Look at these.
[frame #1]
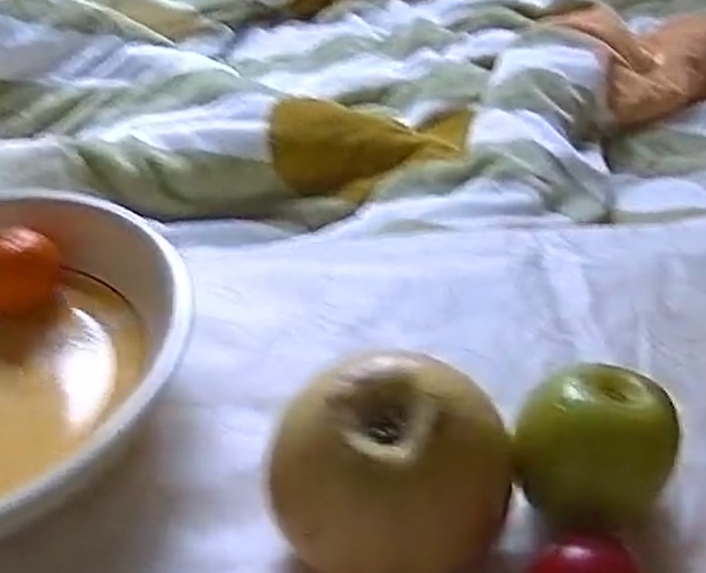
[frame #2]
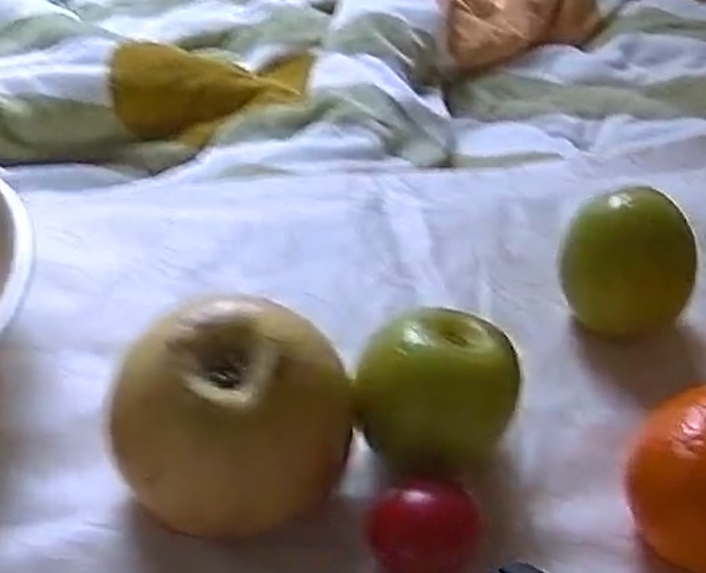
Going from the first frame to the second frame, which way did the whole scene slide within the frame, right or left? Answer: left
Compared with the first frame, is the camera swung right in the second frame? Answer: yes
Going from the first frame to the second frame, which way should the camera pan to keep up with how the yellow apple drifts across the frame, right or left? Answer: left
